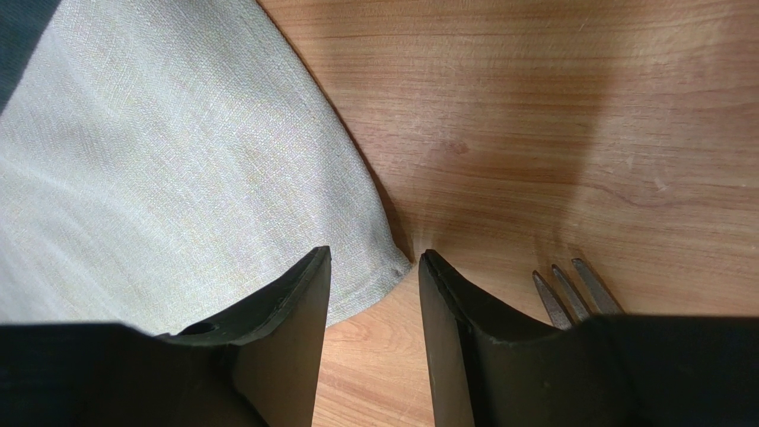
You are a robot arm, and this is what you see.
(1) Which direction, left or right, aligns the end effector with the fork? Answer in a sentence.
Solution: In the photo, the fork is found to the right of the gripper.
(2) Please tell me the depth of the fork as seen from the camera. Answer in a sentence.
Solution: The estimated depth of the fork from the camera is 138 millimetres.
